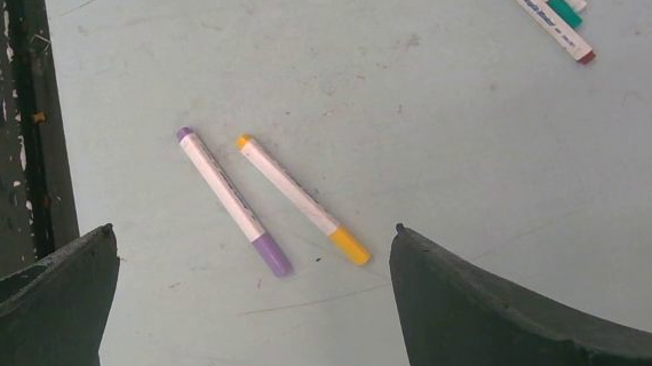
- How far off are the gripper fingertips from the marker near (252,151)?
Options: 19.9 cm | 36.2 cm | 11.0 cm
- 19.9 cm
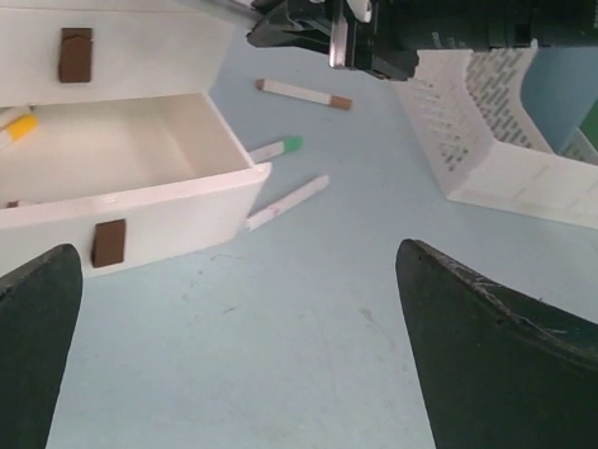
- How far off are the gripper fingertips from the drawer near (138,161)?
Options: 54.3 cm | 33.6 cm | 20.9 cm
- 33.6 cm
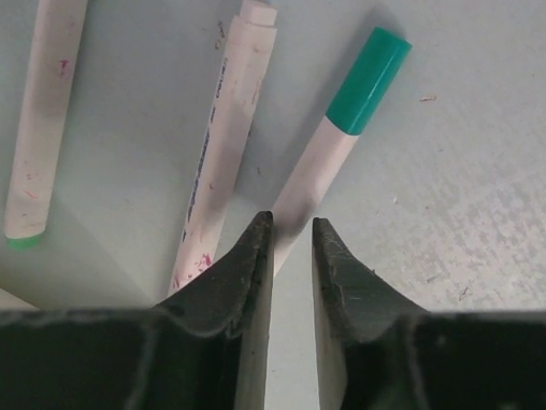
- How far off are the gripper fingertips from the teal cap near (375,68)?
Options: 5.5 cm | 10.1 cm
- 5.5 cm
